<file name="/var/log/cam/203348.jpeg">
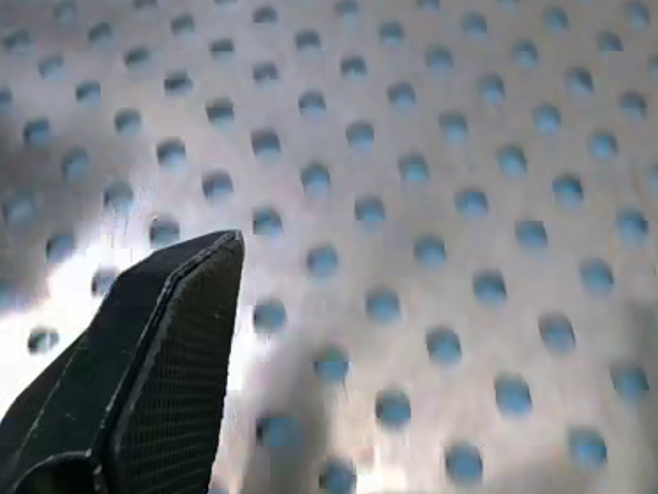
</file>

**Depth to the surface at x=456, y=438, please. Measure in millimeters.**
122

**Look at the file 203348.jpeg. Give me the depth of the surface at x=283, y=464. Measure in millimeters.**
121

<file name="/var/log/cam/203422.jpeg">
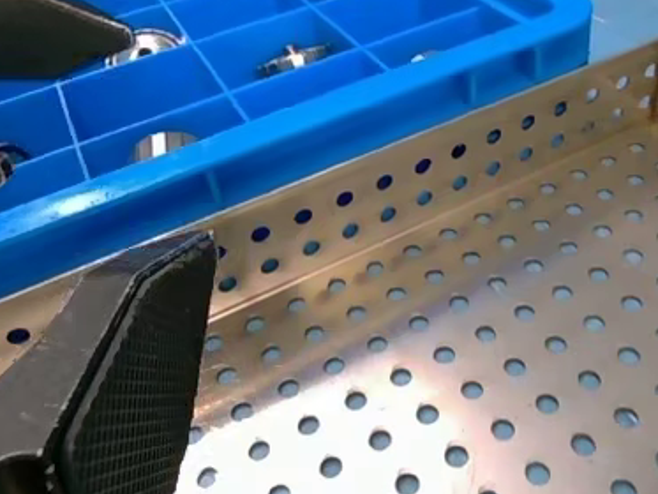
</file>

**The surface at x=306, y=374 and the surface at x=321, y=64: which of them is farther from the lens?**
surface at x=321, y=64

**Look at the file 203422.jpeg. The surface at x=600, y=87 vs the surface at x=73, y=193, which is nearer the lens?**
surface at x=73, y=193

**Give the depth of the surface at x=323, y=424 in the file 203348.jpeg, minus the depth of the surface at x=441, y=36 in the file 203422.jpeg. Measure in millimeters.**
-151

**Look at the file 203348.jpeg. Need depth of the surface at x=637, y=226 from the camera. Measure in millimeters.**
140

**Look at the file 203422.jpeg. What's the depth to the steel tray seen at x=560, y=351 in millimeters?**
205

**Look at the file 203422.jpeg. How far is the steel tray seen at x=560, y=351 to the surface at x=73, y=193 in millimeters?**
146

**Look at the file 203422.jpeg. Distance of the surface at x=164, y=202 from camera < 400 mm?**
yes

